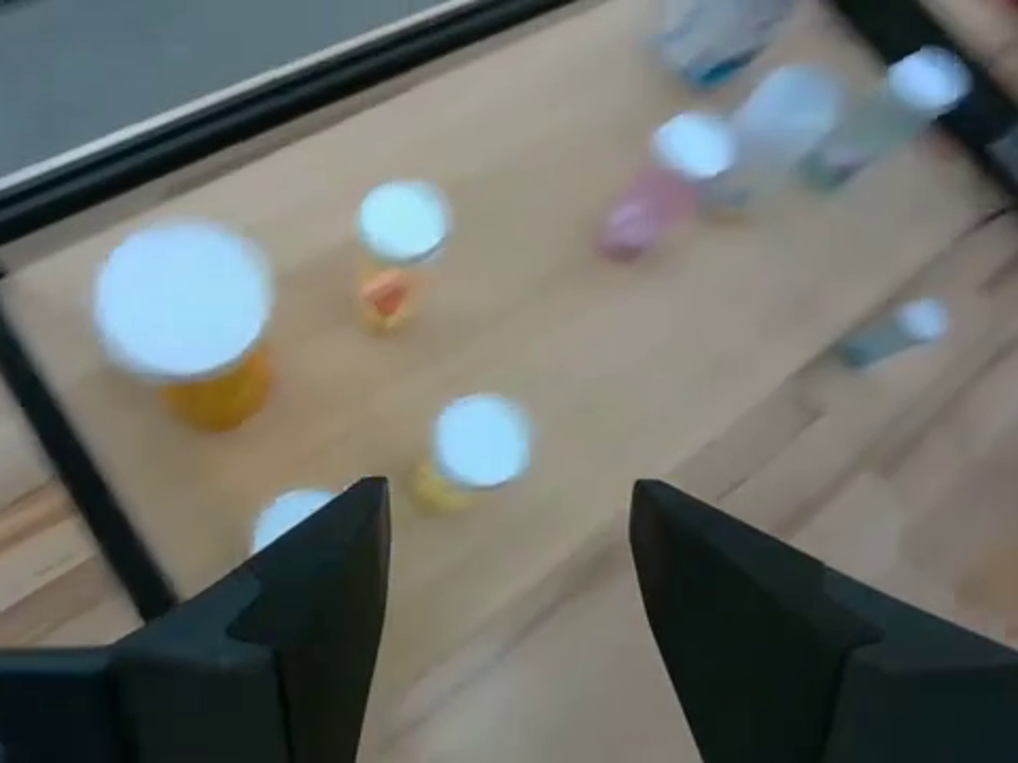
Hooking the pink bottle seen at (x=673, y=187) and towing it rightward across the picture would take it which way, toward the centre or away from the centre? away from the centre
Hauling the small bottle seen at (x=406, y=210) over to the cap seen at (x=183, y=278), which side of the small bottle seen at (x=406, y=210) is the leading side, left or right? left
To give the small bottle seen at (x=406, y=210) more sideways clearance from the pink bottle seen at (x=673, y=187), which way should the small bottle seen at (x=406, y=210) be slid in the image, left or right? left
